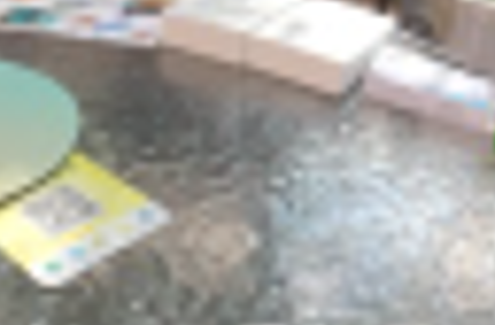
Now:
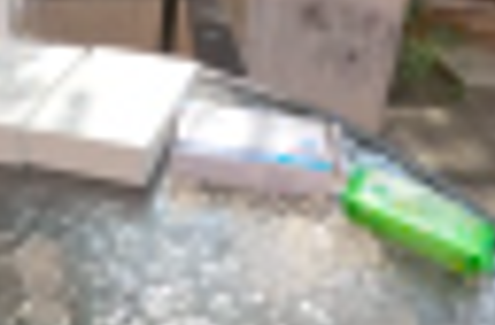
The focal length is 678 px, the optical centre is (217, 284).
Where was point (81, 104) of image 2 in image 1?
[297, 29]
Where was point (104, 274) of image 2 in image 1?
[293, 149]
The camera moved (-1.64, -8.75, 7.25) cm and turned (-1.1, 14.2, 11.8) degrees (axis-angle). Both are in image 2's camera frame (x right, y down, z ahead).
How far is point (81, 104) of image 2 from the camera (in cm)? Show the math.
Match in image 1: (297, 29)
Lens distortion: too large to triangulate
Depth by eye ≈ 40.8 cm
